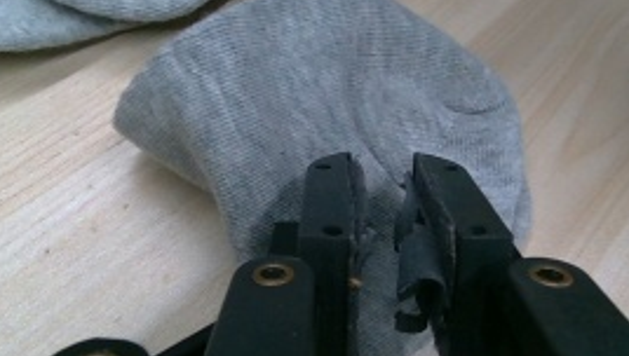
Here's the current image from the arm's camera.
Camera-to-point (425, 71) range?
About 10.9 centimeters from the camera.
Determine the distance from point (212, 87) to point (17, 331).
The distance is about 6.1 centimeters.
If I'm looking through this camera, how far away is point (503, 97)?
11.9 centimeters.
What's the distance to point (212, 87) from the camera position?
Its depth is about 8.7 centimeters.
